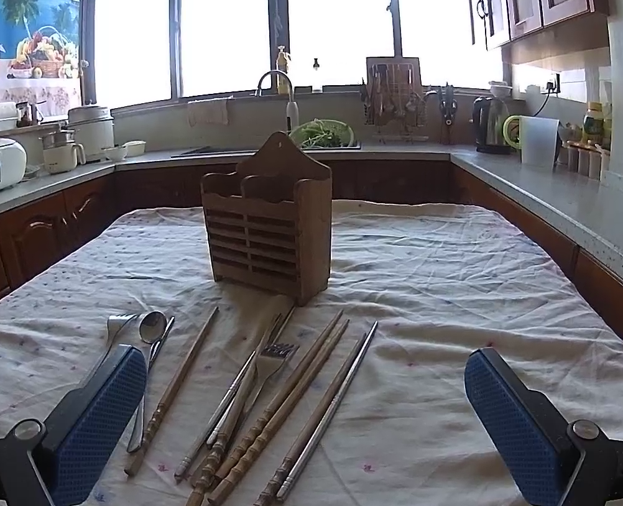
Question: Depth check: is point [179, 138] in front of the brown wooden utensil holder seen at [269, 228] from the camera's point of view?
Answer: No

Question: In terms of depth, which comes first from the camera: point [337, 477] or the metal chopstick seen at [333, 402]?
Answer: Point [337, 477]

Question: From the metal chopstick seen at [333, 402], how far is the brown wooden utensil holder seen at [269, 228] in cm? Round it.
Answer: 21 centimeters

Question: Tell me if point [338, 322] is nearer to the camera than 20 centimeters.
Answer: No

